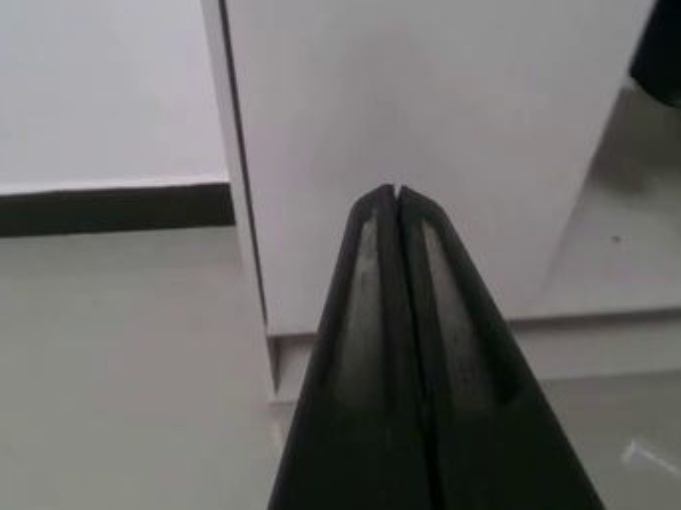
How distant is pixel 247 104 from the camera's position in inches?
13.80

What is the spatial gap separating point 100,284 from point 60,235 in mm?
84

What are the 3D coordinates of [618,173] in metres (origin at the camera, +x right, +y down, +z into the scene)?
(0.273, -0.081, 0.634)

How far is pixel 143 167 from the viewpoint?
0.677 meters

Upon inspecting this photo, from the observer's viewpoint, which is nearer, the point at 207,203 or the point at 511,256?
the point at 511,256

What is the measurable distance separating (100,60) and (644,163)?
535 millimetres

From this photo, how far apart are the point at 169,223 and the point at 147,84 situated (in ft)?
0.561

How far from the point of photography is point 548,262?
1.600ft

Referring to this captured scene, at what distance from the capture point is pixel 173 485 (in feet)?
1.895

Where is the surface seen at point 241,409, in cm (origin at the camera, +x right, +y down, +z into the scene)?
(-9.6, 14.7, 62.1)

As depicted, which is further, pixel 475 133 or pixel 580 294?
pixel 580 294

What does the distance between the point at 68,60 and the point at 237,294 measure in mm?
280

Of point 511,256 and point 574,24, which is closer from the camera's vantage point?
point 574,24

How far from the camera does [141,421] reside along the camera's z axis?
61.1 cm

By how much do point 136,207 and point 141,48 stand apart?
0.188 meters

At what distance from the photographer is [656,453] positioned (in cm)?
61.4

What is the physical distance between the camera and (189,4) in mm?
554

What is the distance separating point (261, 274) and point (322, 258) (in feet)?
0.154

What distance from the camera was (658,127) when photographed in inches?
26.19

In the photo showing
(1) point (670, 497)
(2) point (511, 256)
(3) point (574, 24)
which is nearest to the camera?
(3) point (574, 24)

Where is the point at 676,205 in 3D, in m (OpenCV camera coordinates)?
(0.319, -0.048, 0.612)

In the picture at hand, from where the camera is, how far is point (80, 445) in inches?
23.52

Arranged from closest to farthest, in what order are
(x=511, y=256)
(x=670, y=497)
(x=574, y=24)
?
(x=574, y=24), (x=511, y=256), (x=670, y=497)
